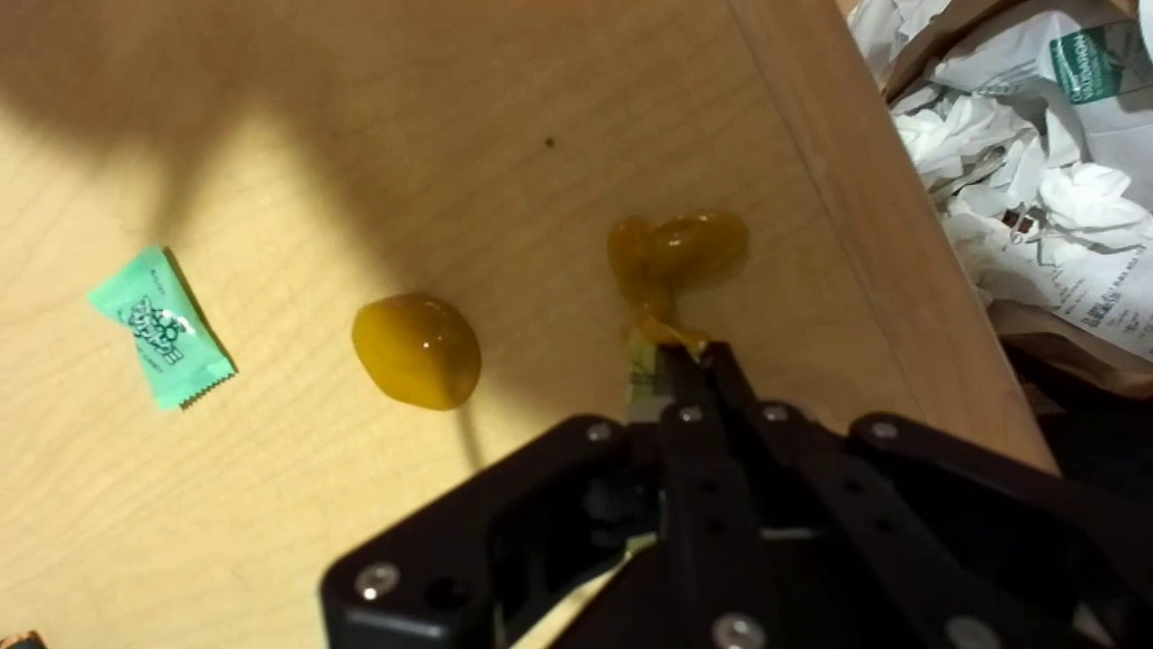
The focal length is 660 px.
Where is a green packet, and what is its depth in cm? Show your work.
Location: (167, 325)
Opposite edges: (123, 267), (206, 392)
Size in the image = √((206 - 123)² + (392 - 267)²) = 150 px
Physical size ≈ 5.8 cm
Distance = focal length · physical size / size in the image = 660 · 5.8 / 150 = 25.5 cm
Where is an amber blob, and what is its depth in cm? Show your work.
Location: (419, 353)
Opposite edges: (403, 402), (430, 296)
Size in the image = √((430 - 403)² + (402 - 296)²) = 109 px
Physical size ≈ 3.7 cm
Distance = focal length · physical size / size in the image = 660 · 3.7 / 109 = 22.4 cm
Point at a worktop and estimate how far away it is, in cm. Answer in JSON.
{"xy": [269, 531], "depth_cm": 26.1}
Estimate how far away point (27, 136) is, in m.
0.274
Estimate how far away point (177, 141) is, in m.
0.247
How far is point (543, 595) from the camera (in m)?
0.110
